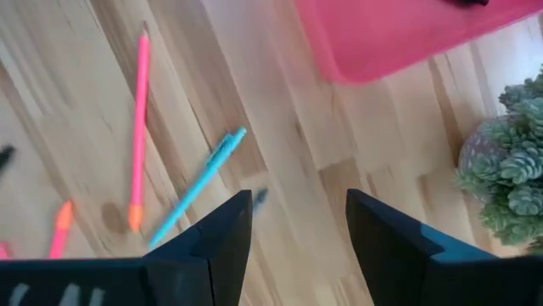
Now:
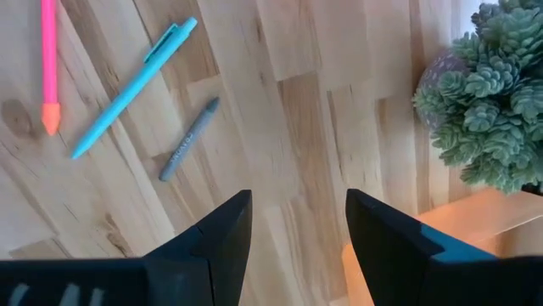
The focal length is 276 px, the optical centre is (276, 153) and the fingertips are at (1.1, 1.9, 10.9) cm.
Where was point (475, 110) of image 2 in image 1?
[518, 193]
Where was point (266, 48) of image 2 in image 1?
[306, 144]
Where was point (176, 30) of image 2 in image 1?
[229, 138]
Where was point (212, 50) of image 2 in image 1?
[260, 151]
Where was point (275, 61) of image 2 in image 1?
[314, 154]
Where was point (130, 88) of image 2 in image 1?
[194, 188]
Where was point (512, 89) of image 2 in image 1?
out of view
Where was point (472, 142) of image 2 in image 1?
[525, 224]
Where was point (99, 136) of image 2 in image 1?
[169, 229]
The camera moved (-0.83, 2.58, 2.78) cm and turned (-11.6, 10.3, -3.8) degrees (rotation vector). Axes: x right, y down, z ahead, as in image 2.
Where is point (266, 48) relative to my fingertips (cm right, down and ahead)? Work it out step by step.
Same point in image 1: (306, 144)
Lens distortion: small
Without the rotation = (306, 144) rotated by (11.6, -10.3, 3.8) degrees = (259, 87)
Shift in y = 87 - 48 = 39 px
Pixels from centre = 87 - 153 = -66 px
Depth = (focal length * move down - pixels from centre * move ahead) / shift = (276 * 2.58 - (-66) * 2.78) / 39 = (712.08 - (-183.48)) / 39 = 895.56 / 39 = 23.0 cm
Right of the camera = (x - centre x) * depth / focal length = (266 - 276) * 23.0 / 276 = -0.8 cm
Down from the camera = (y - centre y) * depth / focal length = (48 - 153) * 23.0 / 276 = -8.8 cm
Offset = (right, down, depth) - fingertips = (-0.8, -8.8, 23.0) - (1.1, 1.9, 10.9) = (-1.9, -10.7, 12.1) cm
Would closing now pinch that exact spot? no
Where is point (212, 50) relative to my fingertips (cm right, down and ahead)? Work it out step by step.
Same point in image 1: (260, 151)
Lens distortion: small
Without the rotation = (260, 151) rotated by (11.6, -10.3, 3.8) degrees = (210, 90)
Shift in y = 90 - 50 = 40 px
Pixels from centre = 90 - 153 = -63 px
Depth = (focal length * move down - pixels from centre * move ahead) / shift = (276 * 2.58 - (-63) * 2.78) / 40 = (712.08 - (-175.14)) / 40 = 887.22 / 40 = 22.2 cm
Right of the camera = (x - centre x) * depth / focal length = (212 - 276) * 22.2 / 276 = -5.1 cm
Down from the camera = (y - centre y) * depth / focal length = (50 - 153) * 22.2 / 276 = -8.3 cm
Offset = (right, down, depth) - fingertips = (-5.1, -8.3, 22.2) - (1.1, 1.9, 10.9) = (-6.2, -10.2, 11.3) cm
Would closing now pinch that exact spot? no
